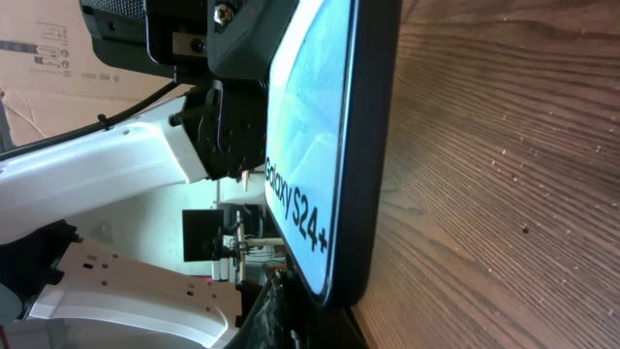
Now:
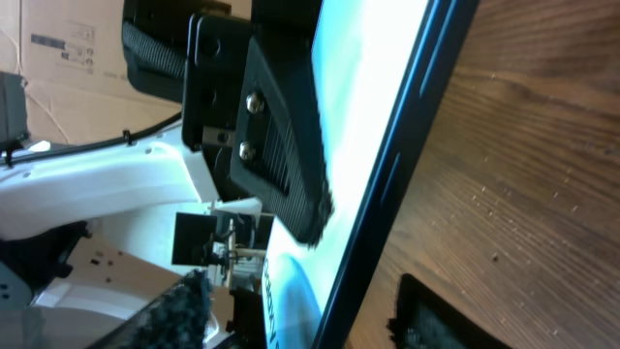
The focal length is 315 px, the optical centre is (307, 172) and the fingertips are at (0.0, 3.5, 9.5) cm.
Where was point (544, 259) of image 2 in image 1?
[589, 226]
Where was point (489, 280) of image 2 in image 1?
[519, 255]
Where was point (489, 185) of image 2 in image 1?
[511, 147]
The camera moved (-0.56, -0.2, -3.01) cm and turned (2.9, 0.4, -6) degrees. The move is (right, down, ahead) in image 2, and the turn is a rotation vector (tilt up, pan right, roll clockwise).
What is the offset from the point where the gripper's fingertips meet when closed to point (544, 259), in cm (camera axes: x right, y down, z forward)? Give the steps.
In image 1: (589, 226)
Lens distortion: small
With the camera's turn undone = (589, 226) rotated by (-2.9, -0.4, 6) degrees = (580, 272)
Shift in x = 580 - 544 = 36 px
Pixels from centre = 580 - 307 = 273 px
Depth = (focal length × move right - pixels from centre × move ahead) / shift = (315 × (-0.56) - 273 × (-3.01)) / 36 = (-176.4 - (-821.73)) / 36 = 645.33 / 36 = 17.9 cm
Right of the camera ≈ 13.7 cm
Down from the camera ≈ 5.0 cm
Offset = (right, down, depth) - fingertips = (13.7, 5.0, 17.9) - (0.0, 3.5, 9.5) = (13.7, 1.5, 8.4) cm
Between the fingers? no
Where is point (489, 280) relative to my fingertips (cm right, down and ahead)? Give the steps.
In image 1: (519, 255)
Lens distortion: small
With the camera's turn undone = (519, 255) rotated by (-2.9, -0.4, 6) degrees = (509, 294)
Shift in x = 509 - 489 = 20 px
Pixels from centre = 509 - 307 = 202 px
Depth = (focal length × move right - pixels from centre × move ahead) / shift = (315 × (-0.56) - 202 × (-3.01)) / 20 = (-176.4 - (-608.02)) / 20 = 431.62 / 20 = 21.6 cm
Right of the camera = (x - centre x) × depth / focal length = (489 - 307) × 21.6 / 315 = 12.5 cm
Down from the camera = (y - centre y) × depth / focal length = (280 - 172) × 21.6 / 315 = 7.4 cm
Offset = (right, down, depth) - fingertips = (12.5, 7.4, 21.6) - (0.0, 3.5, 9.5) = (12.5, 3.9, 12.1) cm
Between the fingers? no
